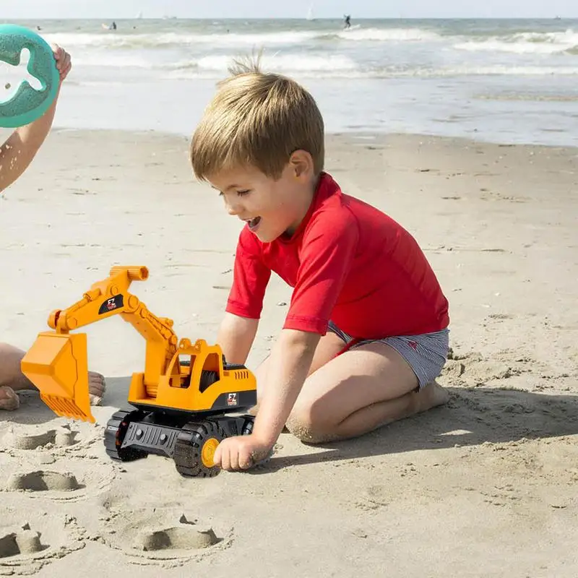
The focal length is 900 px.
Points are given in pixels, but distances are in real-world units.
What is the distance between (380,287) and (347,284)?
11cm

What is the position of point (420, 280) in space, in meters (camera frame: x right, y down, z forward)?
(0.45, -0.03, 3.05)

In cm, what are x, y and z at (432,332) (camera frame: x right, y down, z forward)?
(50, 15, 312)

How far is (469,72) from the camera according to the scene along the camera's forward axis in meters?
19.7

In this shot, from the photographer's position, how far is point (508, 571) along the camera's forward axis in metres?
2.04

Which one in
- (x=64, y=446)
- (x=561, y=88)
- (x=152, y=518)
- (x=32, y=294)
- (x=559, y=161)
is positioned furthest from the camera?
(x=561, y=88)

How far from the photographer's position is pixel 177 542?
7.11 ft

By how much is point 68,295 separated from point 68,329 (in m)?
2.05

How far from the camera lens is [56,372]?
7.38 feet

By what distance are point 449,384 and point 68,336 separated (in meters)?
1.63

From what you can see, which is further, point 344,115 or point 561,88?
point 561,88

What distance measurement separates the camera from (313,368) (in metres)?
3.27

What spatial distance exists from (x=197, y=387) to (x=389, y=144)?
7128 mm

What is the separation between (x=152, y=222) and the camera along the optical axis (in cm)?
589

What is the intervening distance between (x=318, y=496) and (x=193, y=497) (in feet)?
1.12

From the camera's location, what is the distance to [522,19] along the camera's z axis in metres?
58.5

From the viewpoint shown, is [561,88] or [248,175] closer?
[248,175]

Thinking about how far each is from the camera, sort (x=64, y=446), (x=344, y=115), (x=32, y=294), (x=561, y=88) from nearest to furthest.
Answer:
(x=64, y=446), (x=32, y=294), (x=344, y=115), (x=561, y=88)

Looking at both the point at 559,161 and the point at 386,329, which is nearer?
the point at 386,329

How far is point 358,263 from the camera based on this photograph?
291 centimetres

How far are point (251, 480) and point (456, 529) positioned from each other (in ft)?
2.05

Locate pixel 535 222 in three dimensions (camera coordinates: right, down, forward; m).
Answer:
(1.62, -0.43, 5.92)

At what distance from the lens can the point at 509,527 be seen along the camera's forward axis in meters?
2.27
